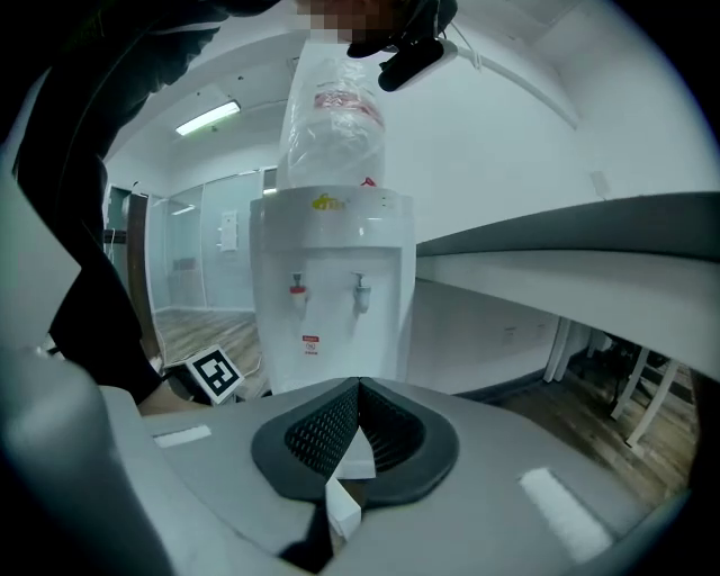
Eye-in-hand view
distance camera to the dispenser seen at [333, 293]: 11.7 inches
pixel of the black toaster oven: can't see any black toaster oven
